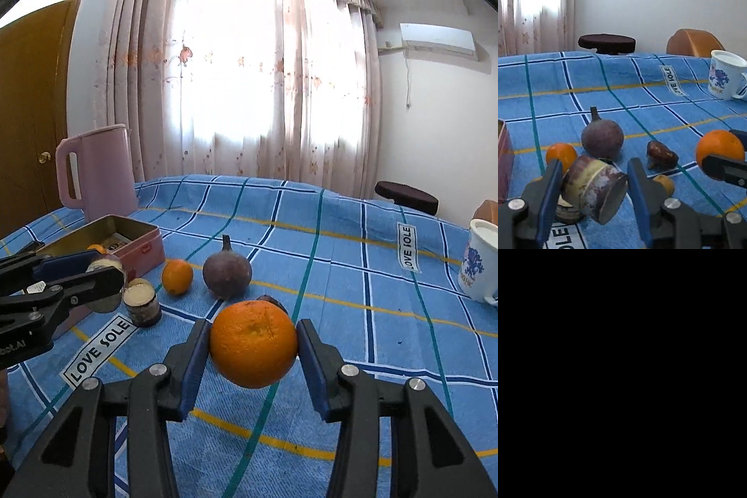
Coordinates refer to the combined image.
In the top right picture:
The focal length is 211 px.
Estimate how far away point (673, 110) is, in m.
0.360
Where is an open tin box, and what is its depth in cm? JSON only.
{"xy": [498, 123], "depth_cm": 22.9}
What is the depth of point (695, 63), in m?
0.501
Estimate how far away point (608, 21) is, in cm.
242.5
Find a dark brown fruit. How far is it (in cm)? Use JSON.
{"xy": [660, 154], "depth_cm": 22.1}
